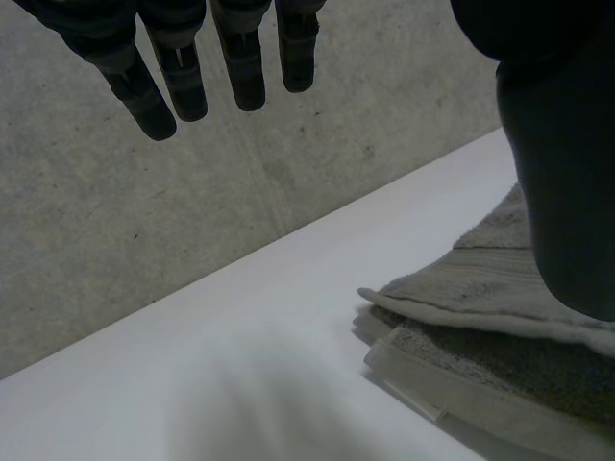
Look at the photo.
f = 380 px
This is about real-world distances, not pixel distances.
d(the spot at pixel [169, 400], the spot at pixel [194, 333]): 4.2 inches
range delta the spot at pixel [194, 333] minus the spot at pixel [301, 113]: -8.4 inches
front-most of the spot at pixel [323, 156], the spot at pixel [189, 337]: The spot at pixel [189, 337]
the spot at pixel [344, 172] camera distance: 26.9 inches
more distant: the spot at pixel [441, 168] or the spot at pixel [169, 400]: The spot at pixel [441, 168]
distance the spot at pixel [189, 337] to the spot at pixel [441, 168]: 21.2 inches
